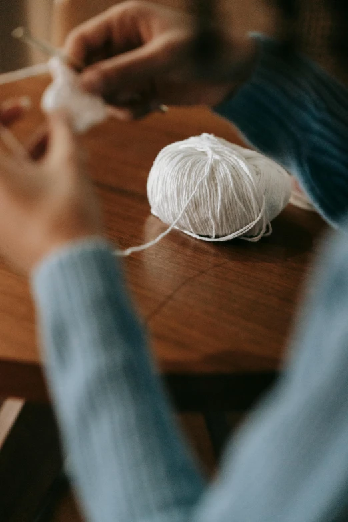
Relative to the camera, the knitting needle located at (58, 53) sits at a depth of 22.2 inches.
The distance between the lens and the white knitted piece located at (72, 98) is 20.7 inches.
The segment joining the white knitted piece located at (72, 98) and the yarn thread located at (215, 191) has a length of 7.0 inches.
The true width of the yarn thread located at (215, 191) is 3.4 inches.
